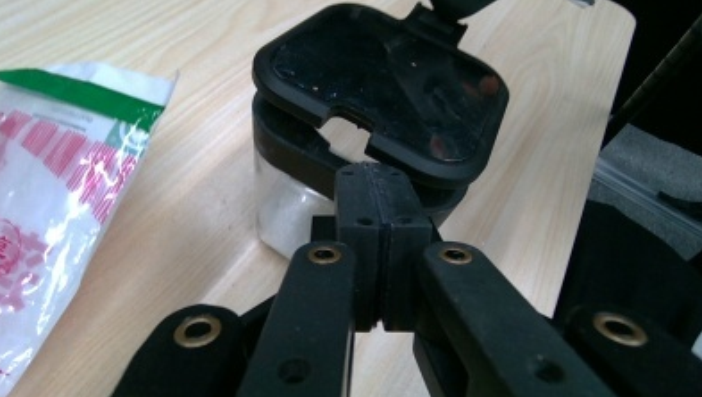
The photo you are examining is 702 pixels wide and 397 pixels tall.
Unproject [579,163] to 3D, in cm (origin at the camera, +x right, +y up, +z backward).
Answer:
(15.3, 2.3, -26.2)

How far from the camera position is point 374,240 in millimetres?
79

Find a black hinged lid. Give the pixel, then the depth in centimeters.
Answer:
[383, 84], 12.5 centimeters

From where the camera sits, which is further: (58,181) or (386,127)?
(58,181)

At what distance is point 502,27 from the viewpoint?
0.34 metres

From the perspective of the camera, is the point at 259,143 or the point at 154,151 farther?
the point at 154,151

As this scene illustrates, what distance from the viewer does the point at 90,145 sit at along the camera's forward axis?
13.6 cm

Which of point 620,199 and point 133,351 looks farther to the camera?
point 620,199

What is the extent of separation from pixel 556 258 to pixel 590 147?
105 millimetres

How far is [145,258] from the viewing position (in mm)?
171

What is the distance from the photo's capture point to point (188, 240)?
179 millimetres

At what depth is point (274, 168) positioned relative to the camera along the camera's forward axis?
0.412ft

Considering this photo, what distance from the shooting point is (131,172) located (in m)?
0.14

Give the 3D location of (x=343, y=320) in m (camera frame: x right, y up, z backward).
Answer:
(-0.001, -0.018, -0.056)

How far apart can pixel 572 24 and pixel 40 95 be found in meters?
0.42

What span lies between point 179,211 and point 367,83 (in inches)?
4.59

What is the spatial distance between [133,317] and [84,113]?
83 millimetres

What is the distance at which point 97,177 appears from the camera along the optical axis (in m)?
0.13
